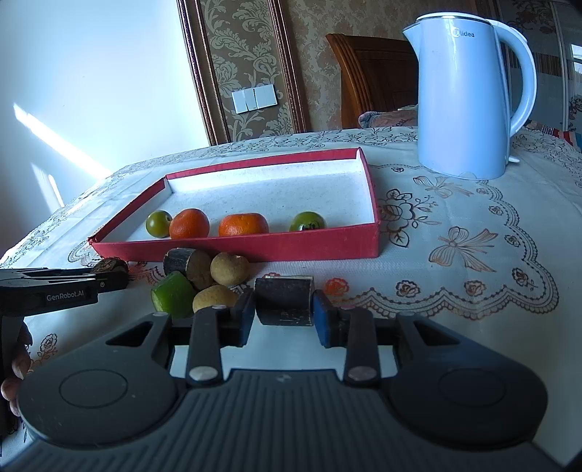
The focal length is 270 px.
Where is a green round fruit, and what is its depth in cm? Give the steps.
Pixel: (308, 220)
Endpoints: (292, 221), (323, 219)
Apparent size = √((323 − 292)² + (221 − 219)²) = 31 px
True size ≈ 2.7 cm
Depth = focal length × true size ÷ apparent size = 270 × 2.7 ÷ 31 = 23.5 cm
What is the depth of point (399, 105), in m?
1.195
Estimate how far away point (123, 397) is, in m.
0.042
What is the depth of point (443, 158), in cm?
31.9
